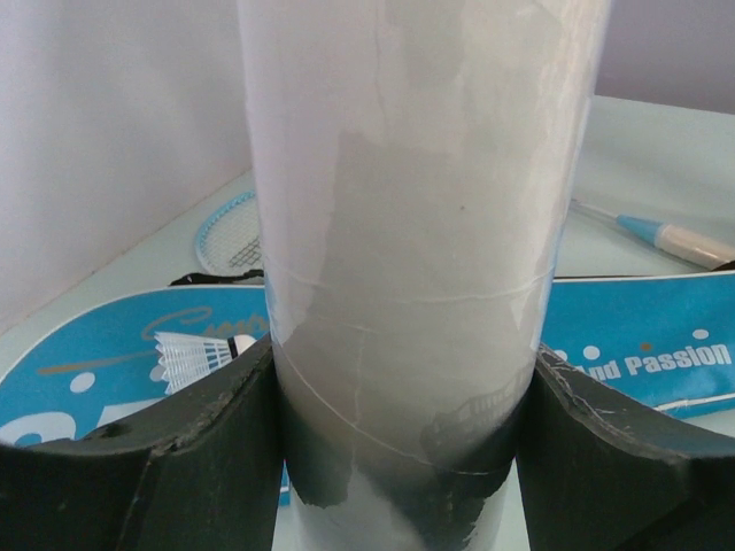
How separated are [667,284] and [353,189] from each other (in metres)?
0.38

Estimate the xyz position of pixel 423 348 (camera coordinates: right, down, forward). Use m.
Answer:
(0.010, 0.013, 0.087)

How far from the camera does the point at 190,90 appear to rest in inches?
26.25

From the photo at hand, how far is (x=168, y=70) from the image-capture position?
2.097 ft

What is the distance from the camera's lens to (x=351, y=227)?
7.9cm

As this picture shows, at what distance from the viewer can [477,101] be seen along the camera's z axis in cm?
6.9

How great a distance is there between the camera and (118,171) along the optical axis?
63.5 centimetres

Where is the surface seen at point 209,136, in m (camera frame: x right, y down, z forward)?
(-0.216, -0.193, 0.705)

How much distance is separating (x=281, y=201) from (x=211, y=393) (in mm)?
39

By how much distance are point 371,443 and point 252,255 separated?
0.50m

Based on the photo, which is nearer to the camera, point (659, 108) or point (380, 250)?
point (380, 250)

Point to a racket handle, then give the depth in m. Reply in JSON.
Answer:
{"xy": [664, 238], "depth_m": 0.442}

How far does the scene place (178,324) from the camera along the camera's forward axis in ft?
1.65

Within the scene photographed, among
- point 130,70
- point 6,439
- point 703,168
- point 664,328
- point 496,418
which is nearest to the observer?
point 496,418

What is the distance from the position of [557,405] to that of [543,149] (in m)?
0.05

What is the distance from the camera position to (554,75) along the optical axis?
7.1 cm

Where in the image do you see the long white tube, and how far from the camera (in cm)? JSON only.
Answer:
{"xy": [417, 207], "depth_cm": 7.5}

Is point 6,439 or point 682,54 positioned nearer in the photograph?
point 6,439

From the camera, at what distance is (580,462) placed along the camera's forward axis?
0.272 ft
